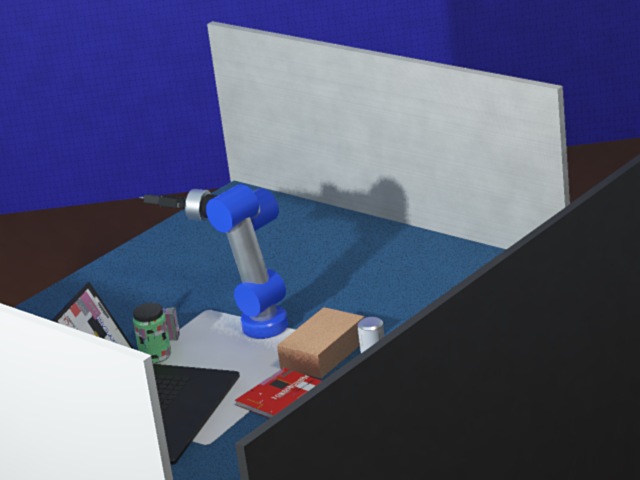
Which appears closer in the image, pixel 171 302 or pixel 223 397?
pixel 223 397

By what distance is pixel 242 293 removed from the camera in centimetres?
416.5

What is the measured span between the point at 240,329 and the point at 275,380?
10.89 inches

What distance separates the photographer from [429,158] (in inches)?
176.61

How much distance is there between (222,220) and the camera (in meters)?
4.11

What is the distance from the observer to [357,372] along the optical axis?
3416 mm

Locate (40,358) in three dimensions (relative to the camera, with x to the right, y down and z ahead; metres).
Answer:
(-0.520, 0.220, 3.506)

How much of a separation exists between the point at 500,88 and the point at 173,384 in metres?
1.00

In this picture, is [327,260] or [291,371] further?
[327,260]

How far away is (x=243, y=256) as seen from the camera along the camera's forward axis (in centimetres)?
413.7

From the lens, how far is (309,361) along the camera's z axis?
4.00m

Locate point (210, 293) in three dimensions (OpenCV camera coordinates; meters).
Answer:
(-0.257, 0.125, 4.418)

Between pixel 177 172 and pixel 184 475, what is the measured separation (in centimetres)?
294.5

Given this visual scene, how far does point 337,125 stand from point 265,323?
0.68 meters

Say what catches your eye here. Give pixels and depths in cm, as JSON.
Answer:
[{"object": "jar", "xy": [151, 331], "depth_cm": 410.6}]

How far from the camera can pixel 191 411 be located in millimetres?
3923

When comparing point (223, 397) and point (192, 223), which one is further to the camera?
point (192, 223)

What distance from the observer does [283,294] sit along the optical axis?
419.6 cm
